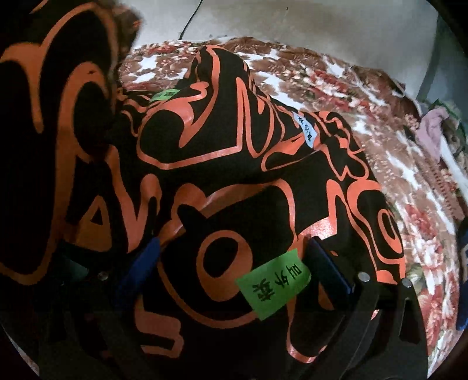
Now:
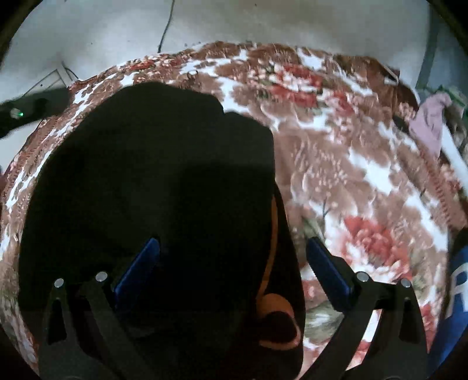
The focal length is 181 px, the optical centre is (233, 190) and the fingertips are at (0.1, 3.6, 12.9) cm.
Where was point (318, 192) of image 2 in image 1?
[386, 184]
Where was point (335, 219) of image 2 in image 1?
[400, 205]
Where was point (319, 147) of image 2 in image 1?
[371, 148]
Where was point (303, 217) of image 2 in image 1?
[389, 202]
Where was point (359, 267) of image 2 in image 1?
[418, 240]
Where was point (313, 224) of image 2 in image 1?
[395, 207]
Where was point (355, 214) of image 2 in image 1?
[407, 202]
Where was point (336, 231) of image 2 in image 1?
[403, 213]
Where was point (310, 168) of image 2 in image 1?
[375, 165]
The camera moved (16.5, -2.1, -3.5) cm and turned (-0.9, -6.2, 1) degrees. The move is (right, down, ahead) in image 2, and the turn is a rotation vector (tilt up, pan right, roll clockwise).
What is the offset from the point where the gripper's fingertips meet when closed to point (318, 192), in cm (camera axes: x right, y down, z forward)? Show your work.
Same point in image 1: (386, 184)
Lens distortion: too large to triangulate
Estimated depth: about 23.4 cm
Right of the camera: about 11.8 cm
Down from the camera: about 0.2 cm
Offset = (right, down, depth) - fingertips = (11.8, 0.2, 23.4) - (0.1, 3.6, 12.9) = (11.7, -3.4, 10.5) cm
If I closed now, would that point be between the fingertips? no
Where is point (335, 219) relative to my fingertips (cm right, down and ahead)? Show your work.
Same point in image 1: (400, 205)
Lens distortion: too large to triangulate
Estimated depth: about 20.8 cm
Right of the camera: about 13.3 cm
Down from the camera: about 3.8 cm
Offset = (right, down, depth) - fingertips = (13.3, 3.8, 20.8) - (0.1, 3.6, 12.9) = (13.2, 0.2, 7.9) cm
If I closed now, would that point be between the fingertips? no
